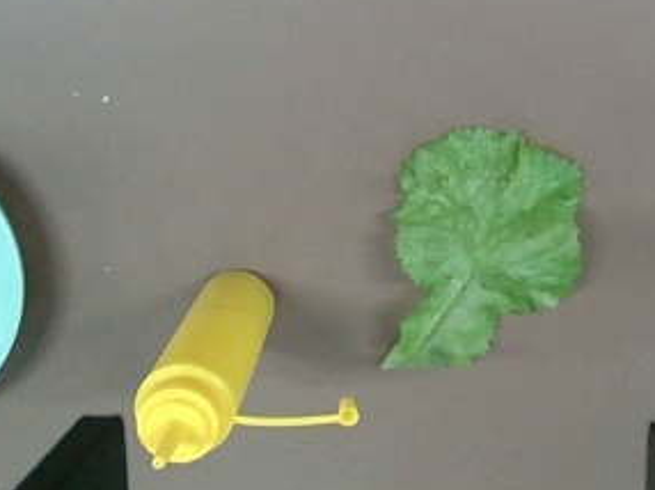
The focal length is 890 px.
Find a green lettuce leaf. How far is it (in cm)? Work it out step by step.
Location: (491, 200)
Edge pixels: (479, 356), (496, 132)
Span in the image = sqrt((496 - 479)^2 + (356 - 132)^2) = 225 px
Real span ≈ 14.2 cm
Depth = focal length * real span / span in the image = 890 * 14.2 / 225 = 56.2 cm
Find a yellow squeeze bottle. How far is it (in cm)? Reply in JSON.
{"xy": [186, 406], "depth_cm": 40.5}
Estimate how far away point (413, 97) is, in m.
0.532
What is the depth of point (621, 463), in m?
0.580
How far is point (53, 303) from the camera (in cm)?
55.5
